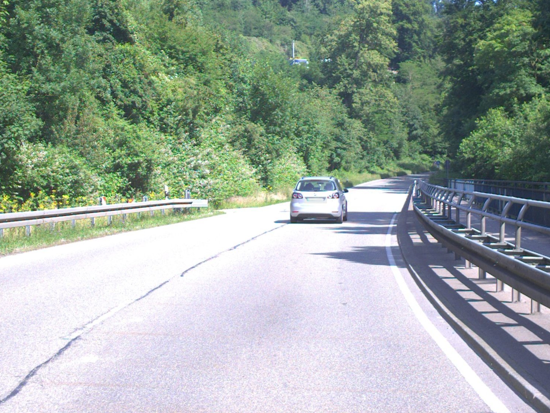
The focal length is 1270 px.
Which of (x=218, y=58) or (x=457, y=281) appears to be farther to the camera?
(x=218, y=58)

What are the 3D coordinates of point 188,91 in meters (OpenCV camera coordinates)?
(-4.59, -6.07, 67.03)

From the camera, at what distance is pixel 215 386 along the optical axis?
927 cm

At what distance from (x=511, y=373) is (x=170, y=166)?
50854 millimetres

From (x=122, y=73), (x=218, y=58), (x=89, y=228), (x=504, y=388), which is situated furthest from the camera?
(x=218, y=58)

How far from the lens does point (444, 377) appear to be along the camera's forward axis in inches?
389

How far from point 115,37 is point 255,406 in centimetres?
5678

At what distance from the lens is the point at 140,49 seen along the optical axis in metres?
62.0

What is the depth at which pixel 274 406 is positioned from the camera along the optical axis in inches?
336

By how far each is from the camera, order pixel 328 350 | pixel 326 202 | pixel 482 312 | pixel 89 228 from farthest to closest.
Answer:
pixel 326 202, pixel 89 228, pixel 482 312, pixel 328 350

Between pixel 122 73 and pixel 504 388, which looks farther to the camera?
pixel 122 73

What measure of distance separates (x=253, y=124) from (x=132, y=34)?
56.1 ft

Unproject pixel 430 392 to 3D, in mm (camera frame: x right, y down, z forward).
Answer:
(1133, 1342, 9259)

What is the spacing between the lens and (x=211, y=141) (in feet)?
213

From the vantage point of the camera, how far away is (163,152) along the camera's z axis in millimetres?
56119

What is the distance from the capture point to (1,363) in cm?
1011

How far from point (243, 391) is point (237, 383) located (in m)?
0.33

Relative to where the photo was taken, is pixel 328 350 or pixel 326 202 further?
pixel 326 202

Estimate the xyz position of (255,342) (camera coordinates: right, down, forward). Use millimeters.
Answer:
(-185, 1246, 11656)

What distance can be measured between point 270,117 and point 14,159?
37155 mm

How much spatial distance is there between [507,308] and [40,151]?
3421 centimetres

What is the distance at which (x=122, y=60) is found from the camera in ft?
199

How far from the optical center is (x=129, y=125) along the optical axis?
5595 cm
